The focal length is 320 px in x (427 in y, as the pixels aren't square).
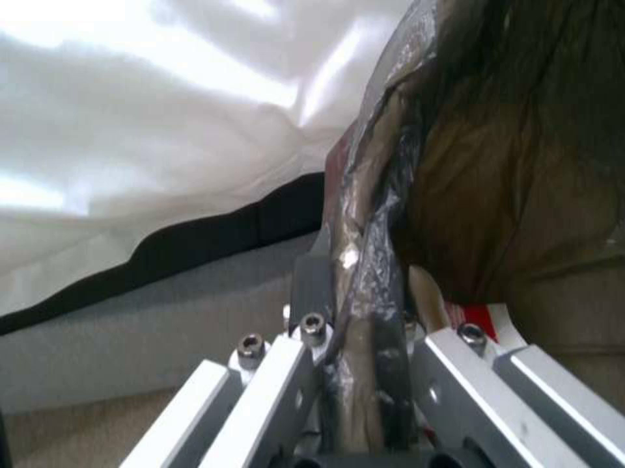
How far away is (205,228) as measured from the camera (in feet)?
1.19

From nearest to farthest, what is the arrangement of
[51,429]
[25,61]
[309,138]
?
[25,61]
[309,138]
[51,429]

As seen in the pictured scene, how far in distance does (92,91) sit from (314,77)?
14.7 cm

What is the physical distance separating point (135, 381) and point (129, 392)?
3.0 centimetres

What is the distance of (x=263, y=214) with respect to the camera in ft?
1.24

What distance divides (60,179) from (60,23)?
0.08 m

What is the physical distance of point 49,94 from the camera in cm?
18.7

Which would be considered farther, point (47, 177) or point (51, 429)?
point (51, 429)

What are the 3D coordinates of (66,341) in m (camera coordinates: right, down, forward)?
(-0.314, 0.103, 0.400)

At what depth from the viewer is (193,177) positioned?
25.4 cm

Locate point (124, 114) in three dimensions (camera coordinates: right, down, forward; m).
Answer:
(-0.123, -0.059, 0.207)

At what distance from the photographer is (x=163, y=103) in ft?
0.69

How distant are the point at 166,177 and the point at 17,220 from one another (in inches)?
4.02

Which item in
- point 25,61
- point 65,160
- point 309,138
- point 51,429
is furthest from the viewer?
point 51,429

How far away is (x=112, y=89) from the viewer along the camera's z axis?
19.6 cm

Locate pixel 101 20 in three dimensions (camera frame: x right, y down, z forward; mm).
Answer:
(-118, -90, 177)

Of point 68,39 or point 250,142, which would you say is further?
point 250,142

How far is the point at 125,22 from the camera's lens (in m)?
0.18

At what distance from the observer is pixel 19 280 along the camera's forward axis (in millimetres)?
271

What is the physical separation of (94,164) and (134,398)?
381 millimetres

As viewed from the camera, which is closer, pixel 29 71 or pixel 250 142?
pixel 29 71

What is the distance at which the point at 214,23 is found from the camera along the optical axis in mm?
199

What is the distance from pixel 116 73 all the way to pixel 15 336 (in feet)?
1.15
